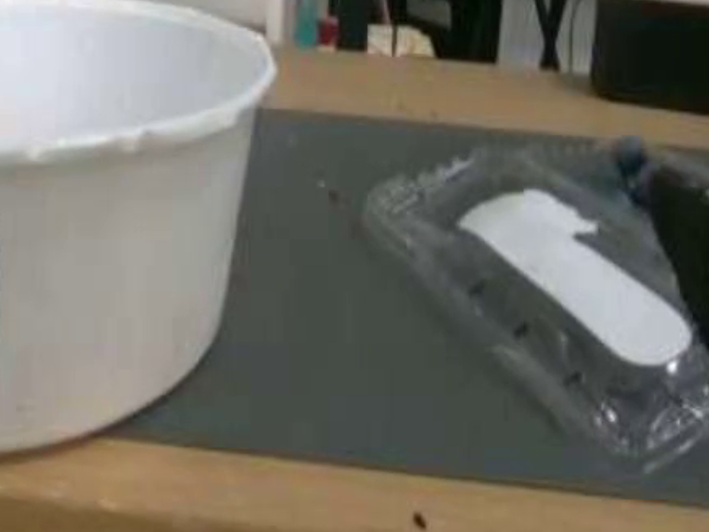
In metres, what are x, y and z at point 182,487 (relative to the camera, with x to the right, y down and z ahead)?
(-0.058, 0.055, 0.266)

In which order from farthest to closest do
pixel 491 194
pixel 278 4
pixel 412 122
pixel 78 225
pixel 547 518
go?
pixel 278 4, pixel 412 122, pixel 491 194, pixel 547 518, pixel 78 225

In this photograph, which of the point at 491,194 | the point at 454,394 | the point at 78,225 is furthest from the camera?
the point at 491,194

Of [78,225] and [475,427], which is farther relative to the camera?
[475,427]

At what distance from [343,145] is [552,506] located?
0.337 m

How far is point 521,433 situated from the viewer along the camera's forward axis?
31.4 centimetres

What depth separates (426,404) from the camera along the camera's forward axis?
322 mm

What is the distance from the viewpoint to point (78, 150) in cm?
22.3

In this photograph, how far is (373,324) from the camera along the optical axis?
0.369 m

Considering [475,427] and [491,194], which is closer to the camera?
[475,427]

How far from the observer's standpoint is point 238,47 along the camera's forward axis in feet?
1.197

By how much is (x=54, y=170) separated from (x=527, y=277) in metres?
0.223

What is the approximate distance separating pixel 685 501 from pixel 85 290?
0.210 meters

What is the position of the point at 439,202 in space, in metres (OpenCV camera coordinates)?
(0.047, -0.028, 0.454)

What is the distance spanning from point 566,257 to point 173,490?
20.2 centimetres

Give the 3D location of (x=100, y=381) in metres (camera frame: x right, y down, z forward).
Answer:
(-0.088, 0.030, 0.270)

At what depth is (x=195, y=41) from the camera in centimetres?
38.9

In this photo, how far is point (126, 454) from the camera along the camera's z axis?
27.3 centimetres

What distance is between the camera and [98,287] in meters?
0.252

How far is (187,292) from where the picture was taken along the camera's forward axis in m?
0.290

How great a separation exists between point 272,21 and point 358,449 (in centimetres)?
61.1

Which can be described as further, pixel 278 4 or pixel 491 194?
pixel 278 4
